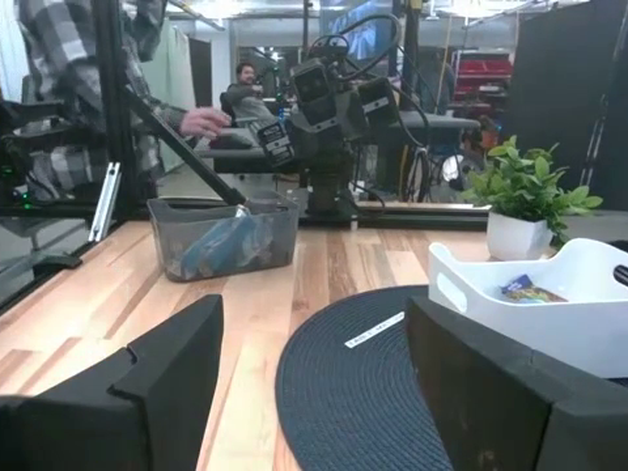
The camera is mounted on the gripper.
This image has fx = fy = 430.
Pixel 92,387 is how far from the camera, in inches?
2.3 in
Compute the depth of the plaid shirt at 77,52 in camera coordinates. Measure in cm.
75.5 cm
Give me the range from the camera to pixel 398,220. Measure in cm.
77.4 cm
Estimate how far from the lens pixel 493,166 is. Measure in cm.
62.6 cm
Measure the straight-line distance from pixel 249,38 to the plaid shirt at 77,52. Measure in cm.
396.0 cm
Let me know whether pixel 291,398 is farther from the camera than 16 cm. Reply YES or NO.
YES
